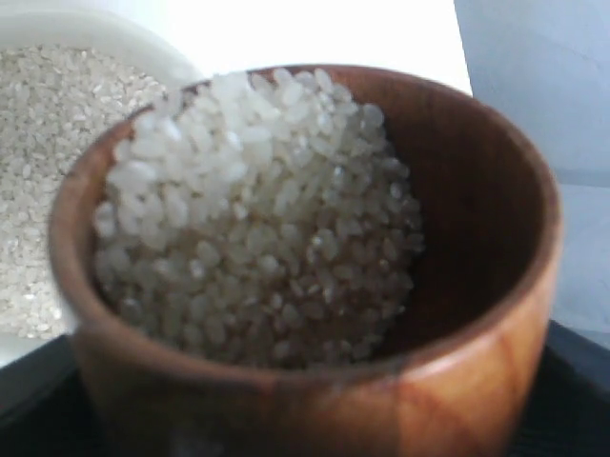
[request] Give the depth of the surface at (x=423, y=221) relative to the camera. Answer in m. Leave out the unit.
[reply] 0.105
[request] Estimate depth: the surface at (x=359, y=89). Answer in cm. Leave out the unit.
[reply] 10.0
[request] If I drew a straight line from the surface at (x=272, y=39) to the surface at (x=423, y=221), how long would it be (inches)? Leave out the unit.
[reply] 7.5
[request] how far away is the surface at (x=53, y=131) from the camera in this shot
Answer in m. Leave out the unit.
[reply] 0.173
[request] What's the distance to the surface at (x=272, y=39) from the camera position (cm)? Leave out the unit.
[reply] 26.2
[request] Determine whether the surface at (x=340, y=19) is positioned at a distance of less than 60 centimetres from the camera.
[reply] yes
